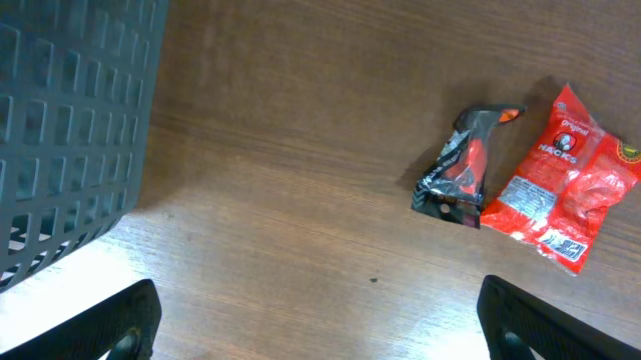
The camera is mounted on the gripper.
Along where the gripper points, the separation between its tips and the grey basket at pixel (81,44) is 17.3 centimeters.
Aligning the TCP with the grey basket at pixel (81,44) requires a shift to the left.
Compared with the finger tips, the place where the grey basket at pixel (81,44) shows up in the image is higher.
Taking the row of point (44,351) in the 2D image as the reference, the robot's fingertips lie above it.
